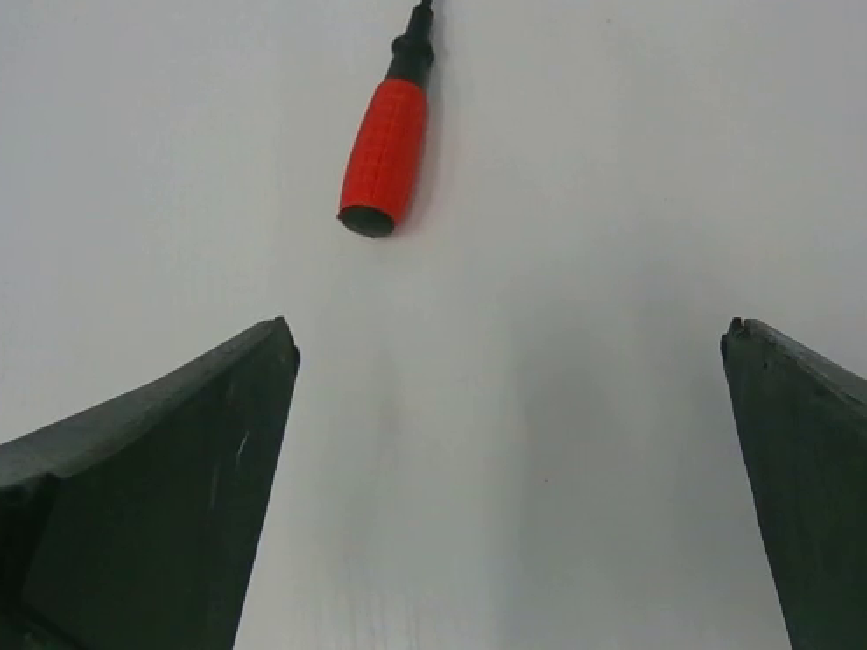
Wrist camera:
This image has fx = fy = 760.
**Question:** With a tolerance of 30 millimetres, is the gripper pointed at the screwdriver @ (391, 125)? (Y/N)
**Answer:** N

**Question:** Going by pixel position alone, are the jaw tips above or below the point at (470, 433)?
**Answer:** above

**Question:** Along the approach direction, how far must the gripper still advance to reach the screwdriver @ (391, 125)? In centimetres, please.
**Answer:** around 11.4 centimetres

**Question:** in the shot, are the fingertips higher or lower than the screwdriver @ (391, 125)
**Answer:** lower

